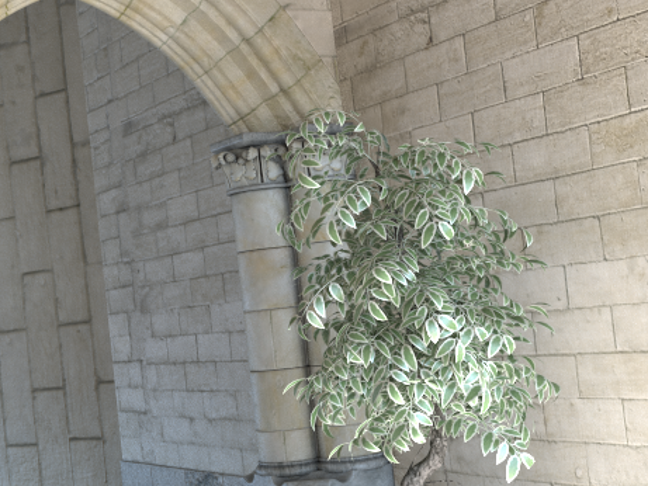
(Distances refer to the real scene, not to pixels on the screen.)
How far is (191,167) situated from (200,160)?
9cm

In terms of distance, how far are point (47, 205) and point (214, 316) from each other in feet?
5.81

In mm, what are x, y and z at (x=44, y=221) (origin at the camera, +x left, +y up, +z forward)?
(1634, 127, 7167)

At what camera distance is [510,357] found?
3708mm

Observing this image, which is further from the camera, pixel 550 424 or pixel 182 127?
pixel 182 127

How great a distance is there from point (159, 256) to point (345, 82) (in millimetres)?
1882

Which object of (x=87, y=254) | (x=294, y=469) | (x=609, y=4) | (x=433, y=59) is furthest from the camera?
(x=87, y=254)

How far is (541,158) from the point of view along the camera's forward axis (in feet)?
13.1

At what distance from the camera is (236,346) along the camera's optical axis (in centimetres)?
572

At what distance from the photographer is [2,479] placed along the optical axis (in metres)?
7.35

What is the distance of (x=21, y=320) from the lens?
23.8ft

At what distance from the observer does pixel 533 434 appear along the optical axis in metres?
4.10

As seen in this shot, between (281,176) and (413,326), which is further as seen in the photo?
(281,176)

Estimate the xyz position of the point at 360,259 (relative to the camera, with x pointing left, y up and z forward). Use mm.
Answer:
(-104, -47, 3654)

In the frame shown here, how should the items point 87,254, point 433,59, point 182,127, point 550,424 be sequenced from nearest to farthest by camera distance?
point 550,424 < point 433,59 < point 182,127 < point 87,254

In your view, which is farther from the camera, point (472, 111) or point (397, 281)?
point (472, 111)

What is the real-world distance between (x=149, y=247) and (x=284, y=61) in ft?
6.46

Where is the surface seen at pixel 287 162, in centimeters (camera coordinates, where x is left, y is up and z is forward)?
(14, 31, 479)

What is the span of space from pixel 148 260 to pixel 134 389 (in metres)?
0.76

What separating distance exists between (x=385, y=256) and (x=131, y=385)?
3655mm

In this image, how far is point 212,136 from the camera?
5.77m

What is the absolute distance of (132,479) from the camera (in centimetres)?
677

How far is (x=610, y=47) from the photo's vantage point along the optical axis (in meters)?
3.71
